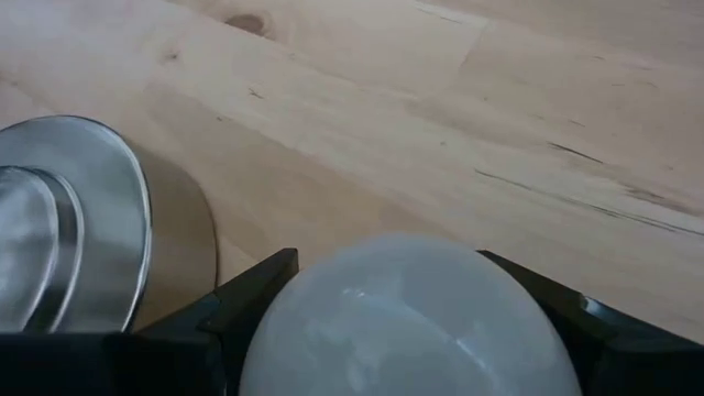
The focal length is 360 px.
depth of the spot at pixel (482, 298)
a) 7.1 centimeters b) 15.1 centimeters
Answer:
a
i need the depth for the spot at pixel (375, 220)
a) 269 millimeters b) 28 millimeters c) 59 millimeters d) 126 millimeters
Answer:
d
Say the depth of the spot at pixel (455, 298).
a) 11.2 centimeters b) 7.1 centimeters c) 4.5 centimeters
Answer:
b
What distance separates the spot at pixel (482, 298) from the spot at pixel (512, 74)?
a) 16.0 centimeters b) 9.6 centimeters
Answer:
b
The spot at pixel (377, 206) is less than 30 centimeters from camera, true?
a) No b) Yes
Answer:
b
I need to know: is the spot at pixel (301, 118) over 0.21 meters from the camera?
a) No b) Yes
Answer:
a
